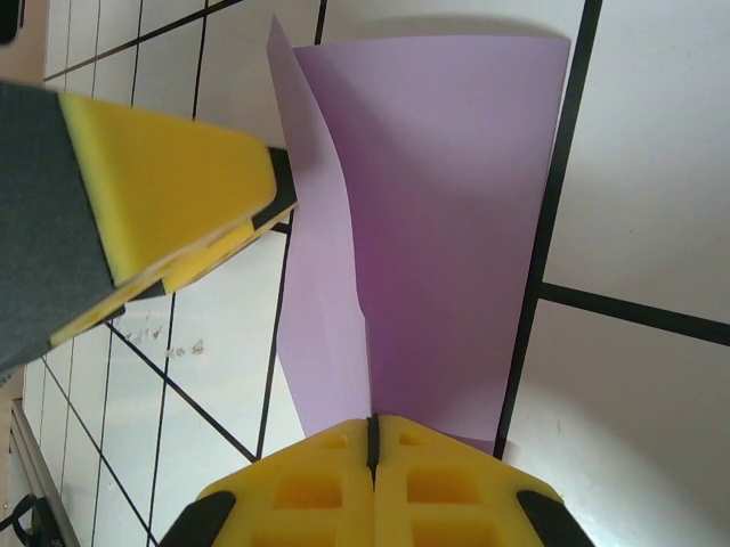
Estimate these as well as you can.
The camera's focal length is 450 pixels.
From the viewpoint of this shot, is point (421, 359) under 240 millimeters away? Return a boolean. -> True
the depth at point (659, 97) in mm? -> I'd estimate 91 millimeters.
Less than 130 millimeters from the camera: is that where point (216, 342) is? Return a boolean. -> False
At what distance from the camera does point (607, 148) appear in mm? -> Around 97 millimeters.
